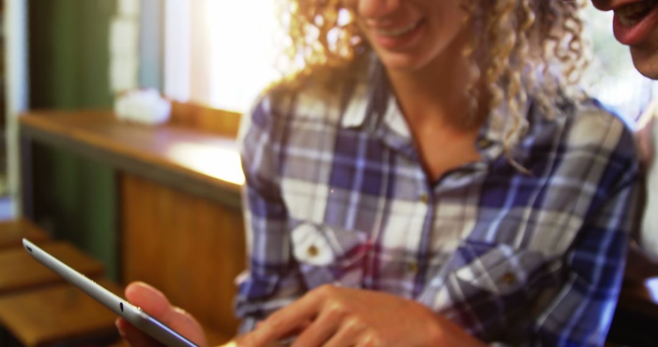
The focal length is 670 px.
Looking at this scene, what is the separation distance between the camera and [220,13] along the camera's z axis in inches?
79.7

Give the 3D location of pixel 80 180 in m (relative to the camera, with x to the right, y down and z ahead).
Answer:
(-1.04, 0.03, 2.79)

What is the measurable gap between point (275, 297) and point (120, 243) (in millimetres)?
1608

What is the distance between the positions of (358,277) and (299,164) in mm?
173

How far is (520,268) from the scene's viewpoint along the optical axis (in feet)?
2.59

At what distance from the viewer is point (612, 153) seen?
29.0 inches

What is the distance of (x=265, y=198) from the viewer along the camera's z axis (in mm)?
919

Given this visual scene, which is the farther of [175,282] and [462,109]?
[175,282]

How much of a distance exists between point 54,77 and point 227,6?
4.26ft

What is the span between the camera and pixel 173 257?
79.8 inches

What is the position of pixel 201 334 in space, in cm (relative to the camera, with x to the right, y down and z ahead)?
(-10, 13, 53)

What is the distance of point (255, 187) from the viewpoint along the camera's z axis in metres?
0.92

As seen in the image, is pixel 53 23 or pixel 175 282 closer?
pixel 175 282

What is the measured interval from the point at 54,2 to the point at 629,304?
2.74 metres

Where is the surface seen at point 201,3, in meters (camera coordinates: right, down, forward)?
(-0.41, -0.54, 2.12)

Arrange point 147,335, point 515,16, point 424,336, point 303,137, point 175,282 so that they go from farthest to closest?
point 175,282 > point 303,137 > point 515,16 > point 424,336 > point 147,335

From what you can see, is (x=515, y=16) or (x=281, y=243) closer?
(x=515, y=16)

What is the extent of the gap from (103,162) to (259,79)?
48cm

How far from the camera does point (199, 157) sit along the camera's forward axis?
155cm

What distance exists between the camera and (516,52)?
73cm

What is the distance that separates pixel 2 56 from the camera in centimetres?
301

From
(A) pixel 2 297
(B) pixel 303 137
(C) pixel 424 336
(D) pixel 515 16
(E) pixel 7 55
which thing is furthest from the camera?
(E) pixel 7 55

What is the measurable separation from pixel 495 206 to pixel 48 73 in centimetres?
265
